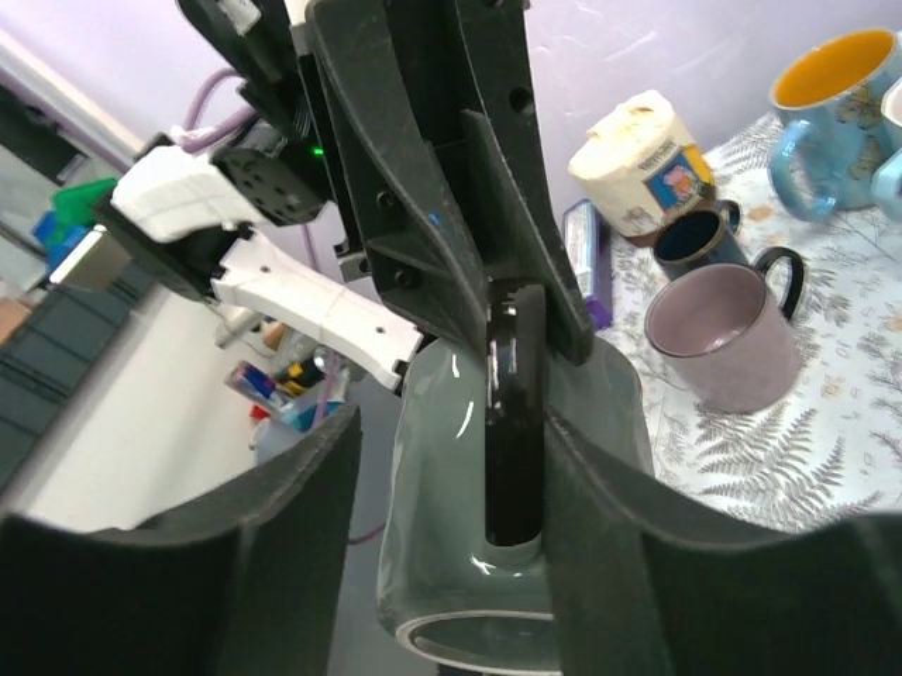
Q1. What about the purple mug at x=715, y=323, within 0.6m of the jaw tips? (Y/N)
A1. Y.

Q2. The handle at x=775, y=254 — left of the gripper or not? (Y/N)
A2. N.

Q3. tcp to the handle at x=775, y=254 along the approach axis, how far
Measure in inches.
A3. 9.1in in the pointing direction.

